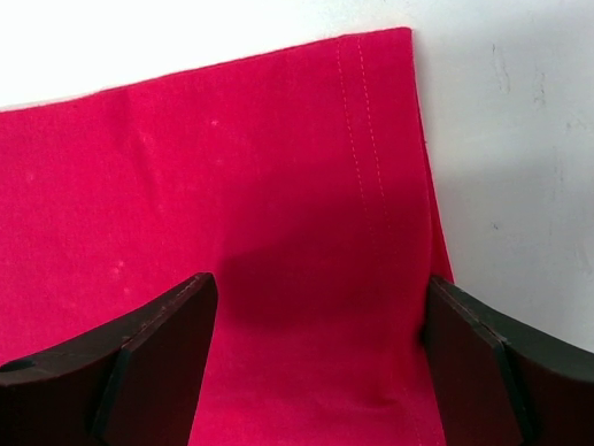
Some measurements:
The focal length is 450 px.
In the actual world, the spot at pixel <421, 360> is how far from the spot at pixel <363, 237>? [inches] Digits only.
Answer:
1.9
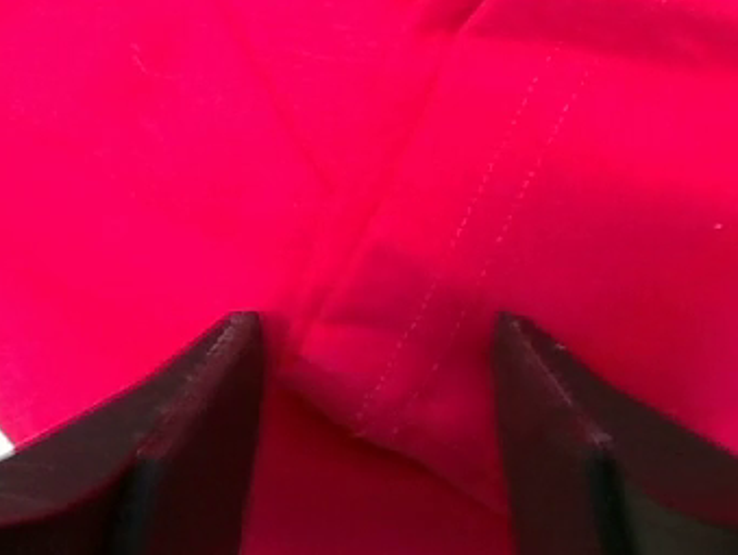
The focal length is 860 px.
In the actual world, the spot at pixel <704, 77> is how far from the spot at pixel <255, 114>? [inches] Digits only.
Answer:
3.0
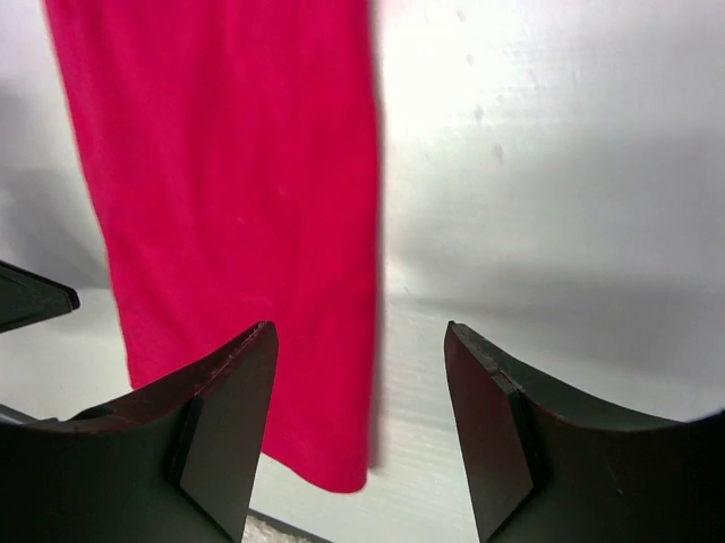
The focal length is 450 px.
In the actual world, the spot at pixel <269, 184> is how far from the spot at pixel <286, 138>? [inches] Digits only.
Answer:
0.9
